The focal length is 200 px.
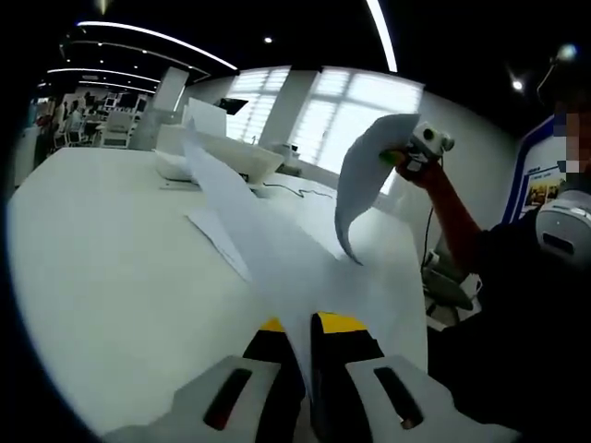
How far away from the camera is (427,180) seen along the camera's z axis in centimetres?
38.0

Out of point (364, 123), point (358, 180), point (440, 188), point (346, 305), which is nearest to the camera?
point (346, 305)

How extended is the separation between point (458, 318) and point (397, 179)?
6.400 feet

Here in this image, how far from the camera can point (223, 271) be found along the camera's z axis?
0.692 feet

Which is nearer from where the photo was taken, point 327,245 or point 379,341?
point 379,341

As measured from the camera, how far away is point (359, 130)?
2.446m

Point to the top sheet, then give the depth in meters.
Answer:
(362, 189), 0.317 meters

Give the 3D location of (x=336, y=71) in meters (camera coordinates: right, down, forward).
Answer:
(0.459, -2.455, 2.478)

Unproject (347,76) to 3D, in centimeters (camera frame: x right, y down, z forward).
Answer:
(61.8, -229.5, 241.1)

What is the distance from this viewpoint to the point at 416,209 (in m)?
2.190

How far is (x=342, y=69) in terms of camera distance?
2437 mm

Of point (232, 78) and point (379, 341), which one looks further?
point (232, 78)

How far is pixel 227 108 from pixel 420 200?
2.918 metres

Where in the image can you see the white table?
(101,277)

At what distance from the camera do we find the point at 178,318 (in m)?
0.122

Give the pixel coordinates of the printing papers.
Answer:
(278, 254)

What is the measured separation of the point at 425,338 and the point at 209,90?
19.743 ft

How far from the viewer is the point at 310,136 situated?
277.9 cm

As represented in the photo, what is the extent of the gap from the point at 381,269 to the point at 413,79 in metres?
2.946

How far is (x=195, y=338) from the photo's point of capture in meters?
0.114
